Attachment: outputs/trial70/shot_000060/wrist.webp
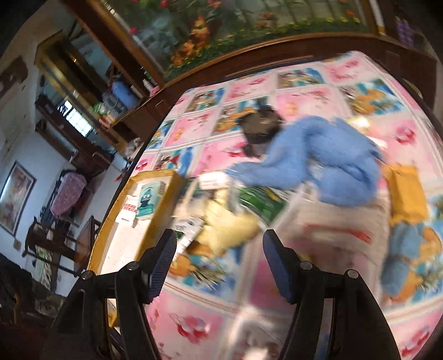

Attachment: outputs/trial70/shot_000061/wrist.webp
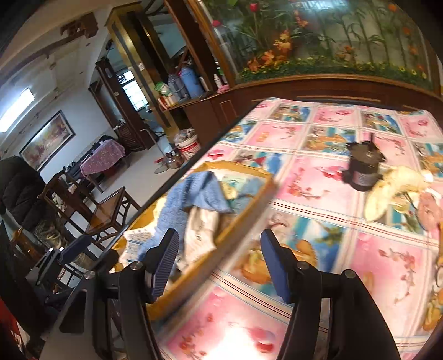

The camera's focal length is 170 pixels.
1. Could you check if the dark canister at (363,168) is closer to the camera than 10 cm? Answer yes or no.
no
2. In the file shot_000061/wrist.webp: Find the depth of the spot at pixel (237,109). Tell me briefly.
Looks like 147.6 cm.
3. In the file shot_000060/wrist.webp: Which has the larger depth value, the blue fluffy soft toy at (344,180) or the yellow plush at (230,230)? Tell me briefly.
That would be the yellow plush.
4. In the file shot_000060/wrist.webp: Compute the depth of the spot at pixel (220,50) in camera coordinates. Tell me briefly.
The depth is 94.4 cm.
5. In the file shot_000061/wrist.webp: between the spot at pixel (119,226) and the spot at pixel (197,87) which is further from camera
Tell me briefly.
The spot at pixel (197,87) lies farther out.
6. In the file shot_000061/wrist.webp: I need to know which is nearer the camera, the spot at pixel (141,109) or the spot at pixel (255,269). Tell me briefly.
the spot at pixel (255,269)
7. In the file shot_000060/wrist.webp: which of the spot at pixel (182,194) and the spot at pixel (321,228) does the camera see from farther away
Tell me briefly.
That would be the spot at pixel (182,194).
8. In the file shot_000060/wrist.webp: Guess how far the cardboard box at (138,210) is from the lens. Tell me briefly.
The camera is 30.5 cm from the cardboard box at (138,210).
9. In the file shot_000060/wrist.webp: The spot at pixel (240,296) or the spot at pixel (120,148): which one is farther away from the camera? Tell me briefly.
The spot at pixel (120,148) is the more distant one.
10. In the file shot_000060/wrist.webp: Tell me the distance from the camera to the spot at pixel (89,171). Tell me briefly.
Around 325.3 cm.
